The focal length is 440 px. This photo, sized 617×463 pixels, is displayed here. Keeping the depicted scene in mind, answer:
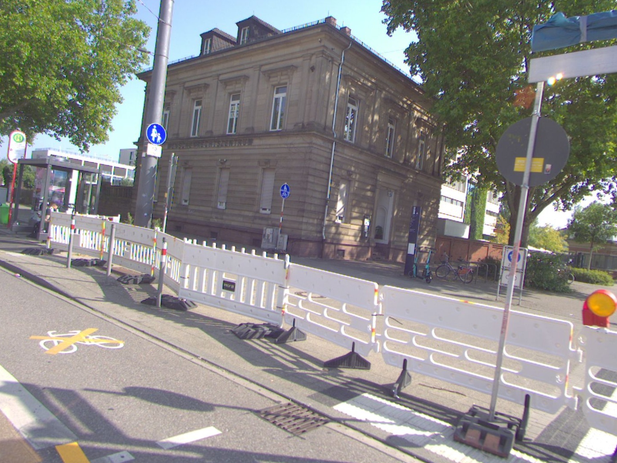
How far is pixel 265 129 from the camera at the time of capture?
71.0ft

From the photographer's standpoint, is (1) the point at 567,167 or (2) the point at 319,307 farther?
(2) the point at 319,307

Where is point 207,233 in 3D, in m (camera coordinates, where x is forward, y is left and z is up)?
(23.86, 5.41, -0.10)

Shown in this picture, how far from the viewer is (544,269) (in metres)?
23.5

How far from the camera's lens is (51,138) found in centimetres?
3606

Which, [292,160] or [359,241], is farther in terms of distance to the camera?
[359,241]

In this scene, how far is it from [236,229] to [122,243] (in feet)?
39.6

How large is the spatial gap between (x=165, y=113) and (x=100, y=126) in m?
11.0

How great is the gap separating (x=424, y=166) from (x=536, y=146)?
24333 millimetres

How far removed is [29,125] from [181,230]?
17.9 m

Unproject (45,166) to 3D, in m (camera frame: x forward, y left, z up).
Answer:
(14.55, 8.48, 2.02)

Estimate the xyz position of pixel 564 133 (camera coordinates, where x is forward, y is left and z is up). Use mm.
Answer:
(3635, -2168, 793)

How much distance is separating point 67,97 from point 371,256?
814 inches

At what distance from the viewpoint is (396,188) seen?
24.5 meters

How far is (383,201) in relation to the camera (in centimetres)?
2520

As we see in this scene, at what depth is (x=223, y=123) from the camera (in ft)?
78.5

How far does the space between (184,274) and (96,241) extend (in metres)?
4.54

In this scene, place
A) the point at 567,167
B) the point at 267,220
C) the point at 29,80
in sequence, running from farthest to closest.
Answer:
the point at 29,80
the point at 267,220
the point at 567,167

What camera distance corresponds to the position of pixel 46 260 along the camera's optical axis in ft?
34.8

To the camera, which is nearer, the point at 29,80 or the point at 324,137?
the point at 324,137

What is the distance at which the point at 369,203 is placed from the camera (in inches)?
900

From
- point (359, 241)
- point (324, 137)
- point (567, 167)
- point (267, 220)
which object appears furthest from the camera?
point (359, 241)

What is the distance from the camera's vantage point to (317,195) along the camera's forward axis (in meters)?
19.8
